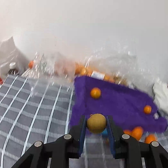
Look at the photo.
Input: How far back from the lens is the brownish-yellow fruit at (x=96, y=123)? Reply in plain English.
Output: The brownish-yellow fruit at (x=96, y=123) appears at a camera distance of 10.5 cm.
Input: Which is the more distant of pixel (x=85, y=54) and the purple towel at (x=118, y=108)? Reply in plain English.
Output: Depth comparison of pixel (x=85, y=54) and the purple towel at (x=118, y=108): the farther is pixel (x=85, y=54).
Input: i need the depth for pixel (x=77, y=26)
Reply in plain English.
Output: In this image, the depth of pixel (x=77, y=26) is roughly 42.9 cm.
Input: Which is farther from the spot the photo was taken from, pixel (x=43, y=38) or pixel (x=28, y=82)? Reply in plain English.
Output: Between pixel (x=28, y=82) and pixel (x=43, y=38), the one that lies farther from the camera is pixel (x=43, y=38).
